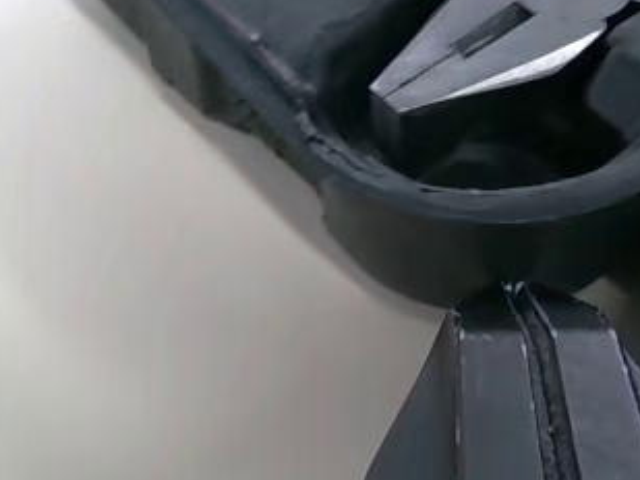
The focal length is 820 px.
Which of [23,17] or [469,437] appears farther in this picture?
[23,17]

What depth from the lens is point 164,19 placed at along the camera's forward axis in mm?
115

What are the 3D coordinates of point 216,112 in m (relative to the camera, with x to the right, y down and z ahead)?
(-0.015, -0.019, 0.125)

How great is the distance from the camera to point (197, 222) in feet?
0.418

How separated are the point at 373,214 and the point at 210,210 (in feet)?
0.145

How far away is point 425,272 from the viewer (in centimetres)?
9.4

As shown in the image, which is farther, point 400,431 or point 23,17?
point 23,17

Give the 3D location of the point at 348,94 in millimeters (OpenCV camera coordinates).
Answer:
(4, -18, 103)

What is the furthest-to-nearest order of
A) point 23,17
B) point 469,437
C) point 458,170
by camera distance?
point 23,17, point 458,170, point 469,437

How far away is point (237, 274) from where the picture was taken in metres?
0.122

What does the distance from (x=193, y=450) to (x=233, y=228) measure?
0.035 m

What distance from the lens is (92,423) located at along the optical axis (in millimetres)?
110

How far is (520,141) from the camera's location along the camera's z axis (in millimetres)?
105

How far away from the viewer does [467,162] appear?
0.339 ft

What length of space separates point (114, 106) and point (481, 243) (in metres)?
0.078

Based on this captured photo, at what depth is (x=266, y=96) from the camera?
3.95 inches

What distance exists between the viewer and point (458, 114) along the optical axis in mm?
100

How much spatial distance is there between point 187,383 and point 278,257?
2.3 centimetres

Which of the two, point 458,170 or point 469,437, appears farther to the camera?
point 458,170

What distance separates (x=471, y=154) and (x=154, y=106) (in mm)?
61

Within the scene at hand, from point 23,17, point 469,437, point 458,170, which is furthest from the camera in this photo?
point 23,17

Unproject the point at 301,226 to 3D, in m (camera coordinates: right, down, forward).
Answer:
(-0.003, -0.002, 0.126)
